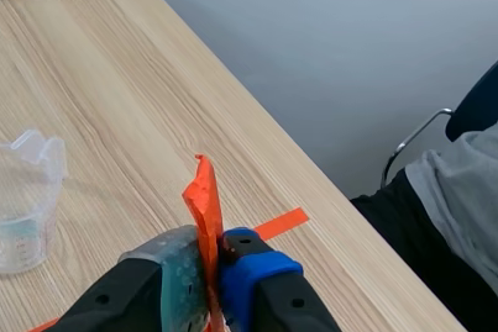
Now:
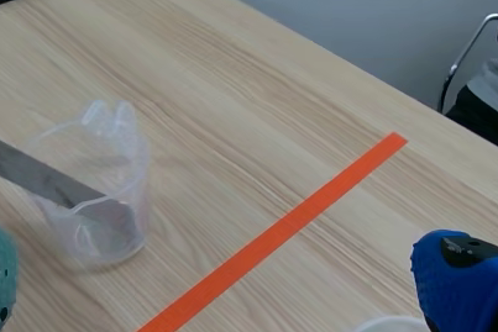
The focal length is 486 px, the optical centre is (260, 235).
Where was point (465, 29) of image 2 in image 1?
[422, 113]
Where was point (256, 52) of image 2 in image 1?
[204, 102]
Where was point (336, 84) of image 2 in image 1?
[265, 150]
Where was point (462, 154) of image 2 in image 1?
[352, 243]
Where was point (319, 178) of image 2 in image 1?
hidden
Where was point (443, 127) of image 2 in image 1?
[345, 213]
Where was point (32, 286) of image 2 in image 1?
out of view
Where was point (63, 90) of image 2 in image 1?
[16, 98]
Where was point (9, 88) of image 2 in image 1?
out of view
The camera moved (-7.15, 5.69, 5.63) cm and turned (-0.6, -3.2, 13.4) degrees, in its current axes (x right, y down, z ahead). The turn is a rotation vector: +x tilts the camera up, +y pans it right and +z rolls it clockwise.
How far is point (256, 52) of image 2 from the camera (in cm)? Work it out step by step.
In image 1: (204, 102)
Lens distortion: small
Without the rotation = (204, 102) rotated by (0.6, 3.2, -13.4) degrees = (201, 111)
Parallax in y = 111 - 52 = 59 px
Pixels from centre = 111 - 235 = -124 px
Depth = (focal length * move down - pixels from centre * move ahead) / parallax = (486 * 5.69 - (-124) * 5.63) / 59 = (2765.34 - (-698.12)) / 59 = 3463.46 / 59 = 58.7 cm
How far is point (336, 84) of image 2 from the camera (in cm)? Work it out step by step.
In image 1: (265, 150)
Lens distortion: small
Without the rotation = (265, 150) rotated by (0.6, 3.2, -13.4) degrees = (271, 143)
Parallax in x = 271 - 336 = -65 px
Pixels from centre = 271 - 260 = 11 px
Depth = (focal length * move right - pixels from centre * move ahead) / parallax = (486 * (-7.15) - 11 * 5.63) / (-65) = (-3474.9 - 61.93) / (-65) = -3536.83 / (-65) = 54.4 cm
